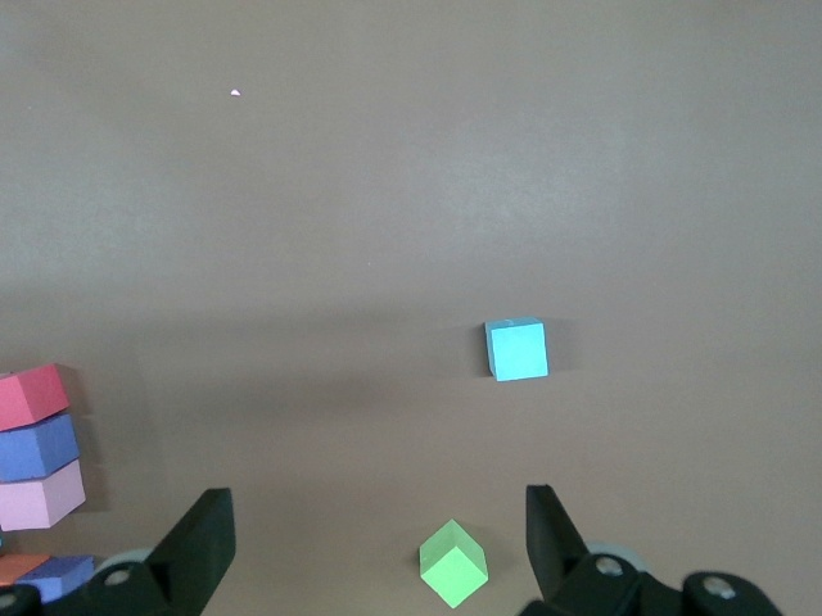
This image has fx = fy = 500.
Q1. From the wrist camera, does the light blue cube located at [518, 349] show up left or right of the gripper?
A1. right

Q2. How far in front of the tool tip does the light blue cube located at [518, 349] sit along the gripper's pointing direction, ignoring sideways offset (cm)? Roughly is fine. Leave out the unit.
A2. 39

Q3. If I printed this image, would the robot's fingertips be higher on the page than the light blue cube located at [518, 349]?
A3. no

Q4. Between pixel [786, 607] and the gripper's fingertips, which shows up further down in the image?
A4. pixel [786, 607]

